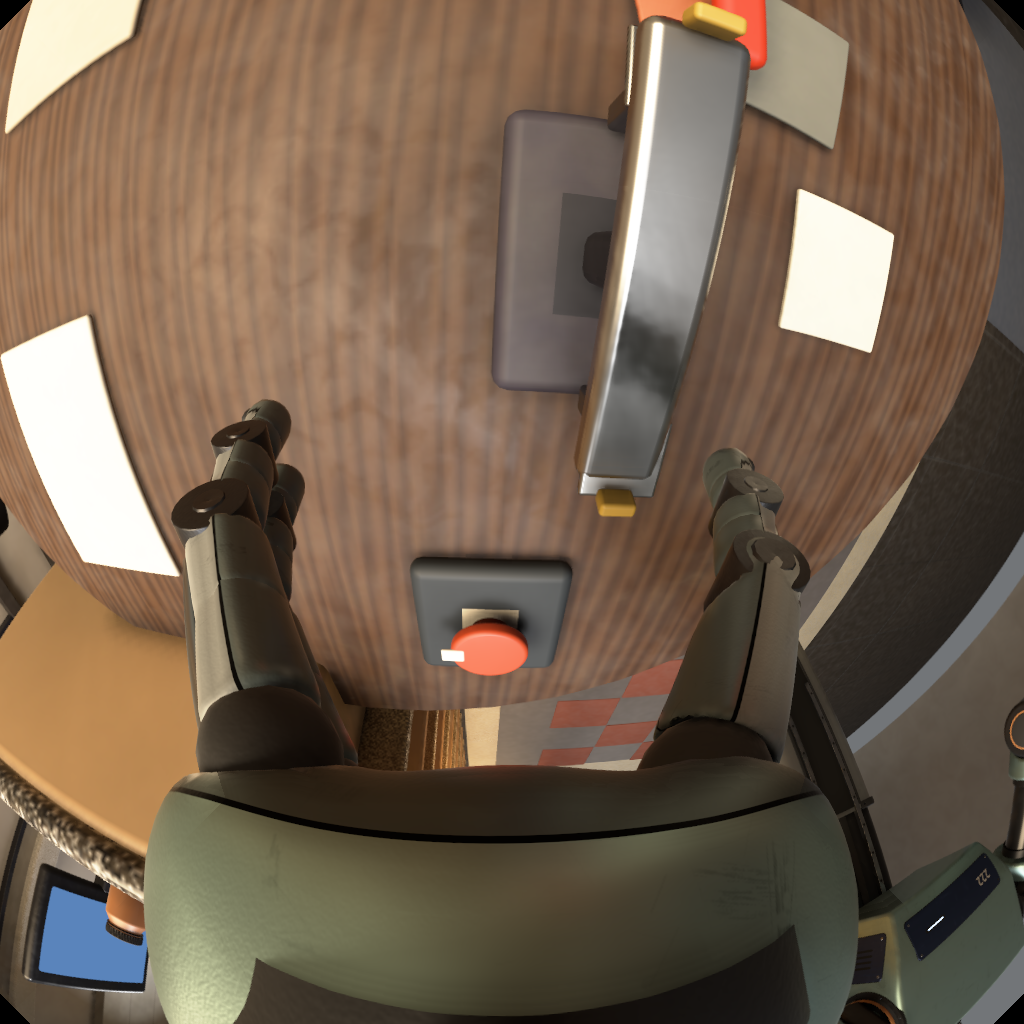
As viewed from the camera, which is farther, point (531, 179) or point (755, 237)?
point (755, 237)

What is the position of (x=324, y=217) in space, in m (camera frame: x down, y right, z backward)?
(-0.162, -0.103, -0.177)

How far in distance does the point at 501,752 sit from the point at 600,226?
2646 millimetres

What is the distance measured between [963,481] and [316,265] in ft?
8.243

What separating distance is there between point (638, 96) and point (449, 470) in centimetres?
23.5

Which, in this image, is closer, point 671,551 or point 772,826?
point 772,826

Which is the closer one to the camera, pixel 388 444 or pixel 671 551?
pixel 388 444

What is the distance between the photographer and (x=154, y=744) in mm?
282

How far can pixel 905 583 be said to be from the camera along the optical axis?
1602 millimetres

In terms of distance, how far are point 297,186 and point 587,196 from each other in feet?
0.516

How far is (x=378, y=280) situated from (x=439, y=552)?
19.8cm

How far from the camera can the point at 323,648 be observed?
0.395 meters

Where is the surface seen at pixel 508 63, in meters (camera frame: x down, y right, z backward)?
(-0.231, -0.002, -0.130)

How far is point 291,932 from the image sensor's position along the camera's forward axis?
0.65 inches

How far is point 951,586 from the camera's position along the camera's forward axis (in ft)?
5.591

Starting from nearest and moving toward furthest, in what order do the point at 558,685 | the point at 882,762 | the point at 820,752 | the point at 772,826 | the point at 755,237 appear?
the point at 772,826 < the point at 755,237 < the point at 558,685 < the point at 820,752 < the point at 882,762

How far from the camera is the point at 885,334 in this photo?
21.1 cm

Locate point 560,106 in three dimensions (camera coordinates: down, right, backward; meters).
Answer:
(-0.210, 0.025, -0.147)

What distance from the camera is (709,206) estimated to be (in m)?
0.096

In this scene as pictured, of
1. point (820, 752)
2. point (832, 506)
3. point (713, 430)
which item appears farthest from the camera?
point (820, 752)

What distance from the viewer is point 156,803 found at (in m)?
0.233

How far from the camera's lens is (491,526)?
30.6cm

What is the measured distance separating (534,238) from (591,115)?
8.3 centimetres
